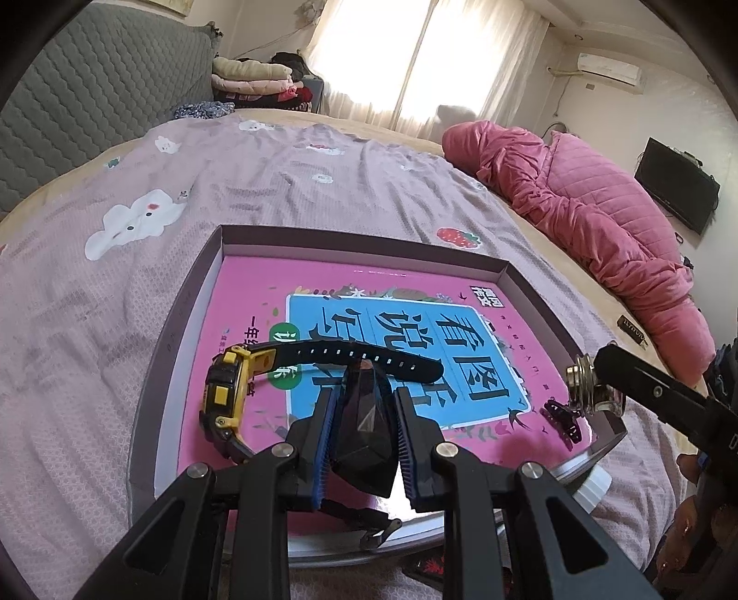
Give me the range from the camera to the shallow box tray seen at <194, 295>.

159mm

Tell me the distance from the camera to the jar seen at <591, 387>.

110mm

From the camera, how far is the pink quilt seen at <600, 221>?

523mm

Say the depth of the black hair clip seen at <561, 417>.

168mm

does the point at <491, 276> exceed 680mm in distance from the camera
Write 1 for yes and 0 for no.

0

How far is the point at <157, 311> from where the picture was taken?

157mm

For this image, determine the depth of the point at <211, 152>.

409mm

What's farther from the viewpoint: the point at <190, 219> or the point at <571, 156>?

the point at <571, 156>

